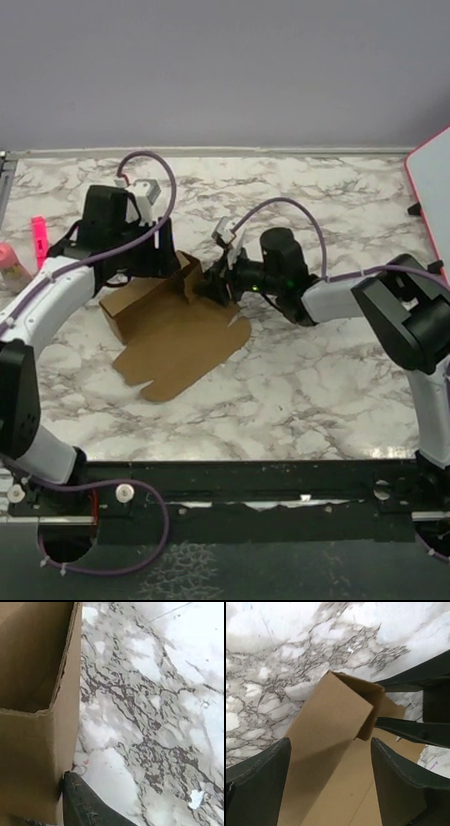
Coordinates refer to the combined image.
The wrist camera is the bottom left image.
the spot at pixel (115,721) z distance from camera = 19.8 centimeters
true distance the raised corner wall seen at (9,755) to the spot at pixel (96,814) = 3.3 centimeters
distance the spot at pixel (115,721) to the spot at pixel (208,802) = 5.4 centimeters
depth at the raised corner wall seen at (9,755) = 11.6 centimeters
